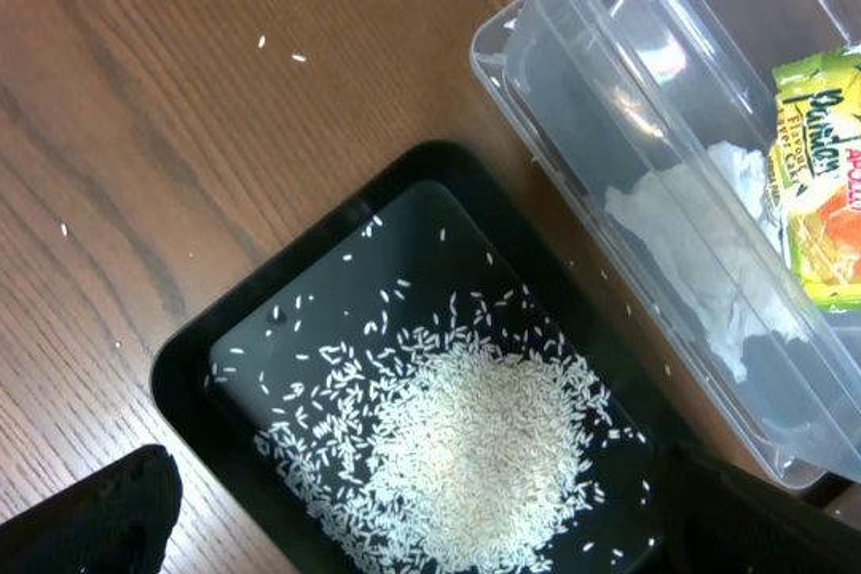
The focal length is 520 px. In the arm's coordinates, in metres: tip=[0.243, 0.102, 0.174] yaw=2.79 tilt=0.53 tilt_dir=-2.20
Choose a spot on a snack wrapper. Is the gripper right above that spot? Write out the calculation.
Snack wrapper: at (837, 160)
Going straight down, the gripper lands at: (353, 368)
Gap right in the image ~ 0.234 m
Gap up in the image ~ 0.107 m
Image right, in the arm's axes = (cos(yaw), sin(yaw)) = (cos(2.79), sin(2.79)) = (-0.939, 0.344)
Image up, in the arm's axes = (-sin(yaw), cos(yaw)) = (-0.344, -0.939)
Move = gap right * image right + gap up * image up = 0.234 * (-0.939, 0.344) + 0.107 * (-0.344, -0.939) = (-0.257, -0.020) m
New position = tip + move = (0.243, 0.102) + (-0.257, -0.020) = (-0.014, 0.082) m
Distance to move = sqrt((-0.257)**2 + (-0.020)**2) = 0.258 m
Lined up (within 0.02 m)? 0.258 >= 0.02, so no
